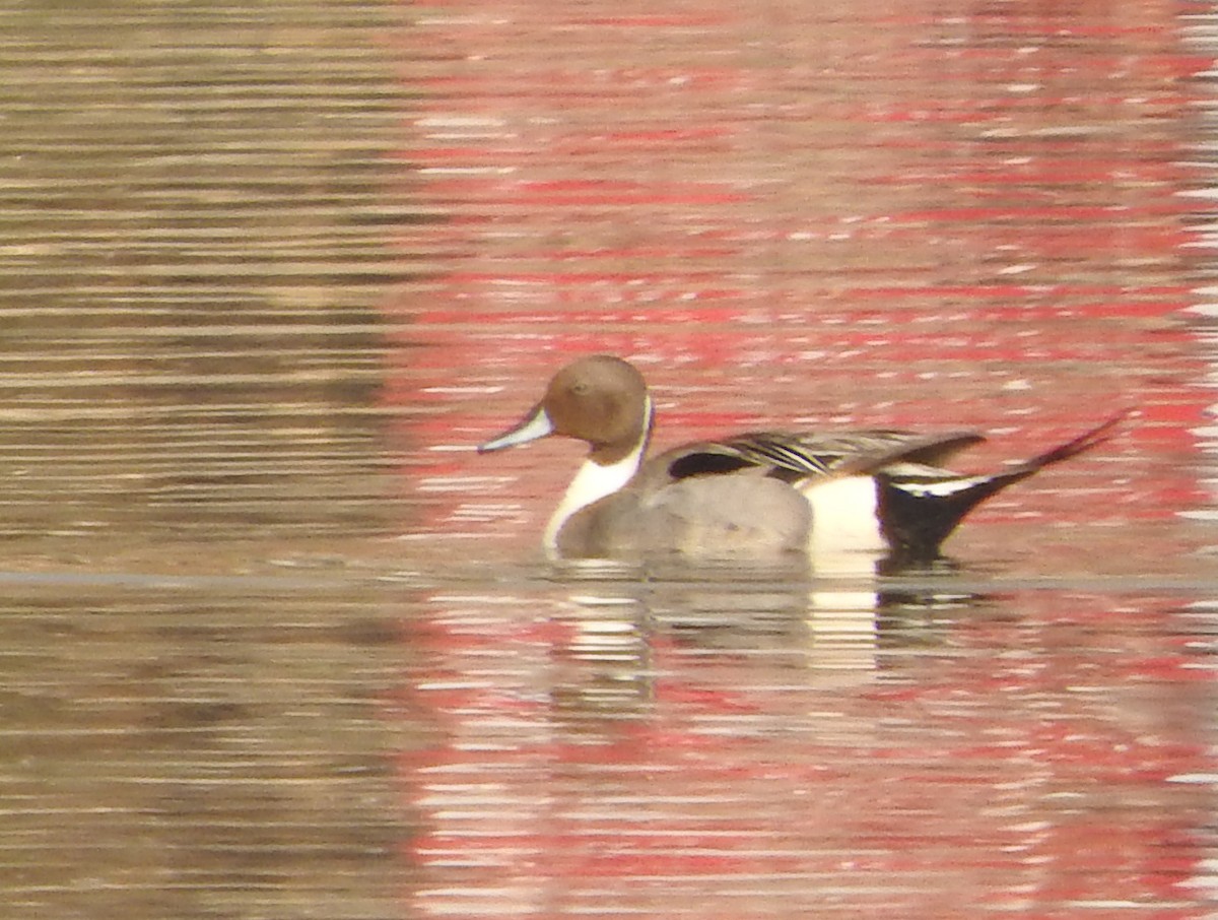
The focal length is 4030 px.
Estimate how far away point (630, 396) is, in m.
3.210
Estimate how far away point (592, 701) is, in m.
2.343
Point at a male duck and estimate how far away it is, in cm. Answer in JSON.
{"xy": [751, 481], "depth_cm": 301.0}
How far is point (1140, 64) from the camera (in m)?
3.269
